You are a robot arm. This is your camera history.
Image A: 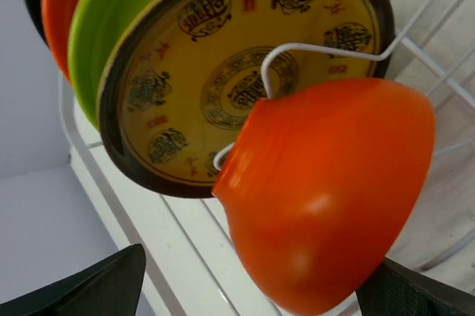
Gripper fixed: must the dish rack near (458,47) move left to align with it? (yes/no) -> yes
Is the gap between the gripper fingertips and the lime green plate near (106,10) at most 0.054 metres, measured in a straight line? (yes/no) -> no
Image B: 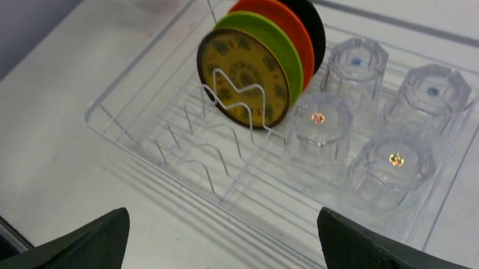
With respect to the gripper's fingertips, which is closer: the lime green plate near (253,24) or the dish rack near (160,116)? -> the lime green plate
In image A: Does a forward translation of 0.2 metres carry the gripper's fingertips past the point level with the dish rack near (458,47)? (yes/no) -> yes
